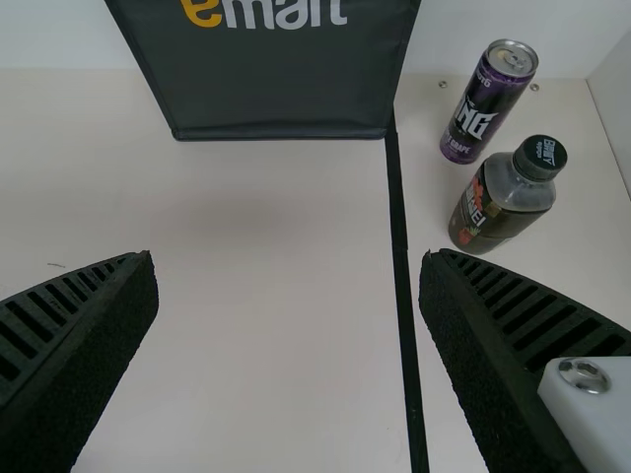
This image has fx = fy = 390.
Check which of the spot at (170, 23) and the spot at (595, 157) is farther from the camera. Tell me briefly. the spot at (595, 157)
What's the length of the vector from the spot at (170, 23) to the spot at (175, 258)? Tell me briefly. Just about 9.8 in.
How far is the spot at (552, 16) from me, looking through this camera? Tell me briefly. Somewhere near 19.9 in.
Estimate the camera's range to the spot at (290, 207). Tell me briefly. 19.3 in or so.
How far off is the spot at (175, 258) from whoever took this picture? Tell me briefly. 18.0 in.
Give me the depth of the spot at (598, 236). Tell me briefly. Looks like 19.0 in.
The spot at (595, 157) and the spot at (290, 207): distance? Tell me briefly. They're about 16.9 in apart.
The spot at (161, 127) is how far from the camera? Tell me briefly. It's 21.2 in away.
